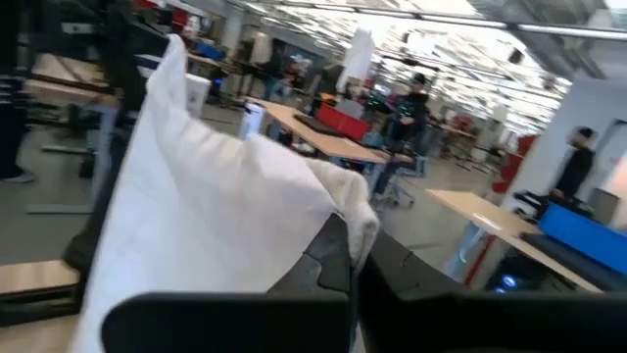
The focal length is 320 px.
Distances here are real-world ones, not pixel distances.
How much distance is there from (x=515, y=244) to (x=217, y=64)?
199.31 inches

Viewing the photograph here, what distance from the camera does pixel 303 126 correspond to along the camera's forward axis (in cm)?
336.0

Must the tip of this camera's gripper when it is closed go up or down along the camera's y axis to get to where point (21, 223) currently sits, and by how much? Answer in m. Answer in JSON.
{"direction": "down", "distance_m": 0.272}

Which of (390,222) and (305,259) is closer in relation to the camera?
(305,259)

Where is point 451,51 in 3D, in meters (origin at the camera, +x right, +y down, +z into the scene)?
(2.222, -2.017, 5.067)

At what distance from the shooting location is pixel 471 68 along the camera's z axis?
5053mm

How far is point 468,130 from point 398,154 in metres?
2.27

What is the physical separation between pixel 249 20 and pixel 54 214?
175.75 inches

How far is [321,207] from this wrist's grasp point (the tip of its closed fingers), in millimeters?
12

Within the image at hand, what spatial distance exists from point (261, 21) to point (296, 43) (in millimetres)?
710

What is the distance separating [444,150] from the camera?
5.21 metres

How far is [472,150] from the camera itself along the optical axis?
515.7cm

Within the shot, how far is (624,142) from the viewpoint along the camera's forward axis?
341.8cm

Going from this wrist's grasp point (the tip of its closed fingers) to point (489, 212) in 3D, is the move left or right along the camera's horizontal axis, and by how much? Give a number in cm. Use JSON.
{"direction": "right", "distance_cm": 137.2}

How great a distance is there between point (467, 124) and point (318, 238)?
5771 millimetres

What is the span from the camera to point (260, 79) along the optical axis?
557.1cm

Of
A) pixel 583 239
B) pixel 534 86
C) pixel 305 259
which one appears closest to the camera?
pixel 305 259

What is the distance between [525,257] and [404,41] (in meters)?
3.82

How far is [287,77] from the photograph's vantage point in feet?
18.06

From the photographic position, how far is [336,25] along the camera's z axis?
17.685ft

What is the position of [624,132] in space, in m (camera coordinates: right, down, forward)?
(3.356, -0.477, 3.391)

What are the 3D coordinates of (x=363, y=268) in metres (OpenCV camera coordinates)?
(0.012, 0.022, 0.077)

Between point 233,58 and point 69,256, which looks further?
point 233,58

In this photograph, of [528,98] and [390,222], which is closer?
[390,222]

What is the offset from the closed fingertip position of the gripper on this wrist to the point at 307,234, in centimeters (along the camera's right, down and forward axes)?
(-1.3, 0.3, 0.8)

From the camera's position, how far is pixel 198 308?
0.111 feet

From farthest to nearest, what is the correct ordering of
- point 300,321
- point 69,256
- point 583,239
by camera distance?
point 583,239 → point 69,256 → point 300,321
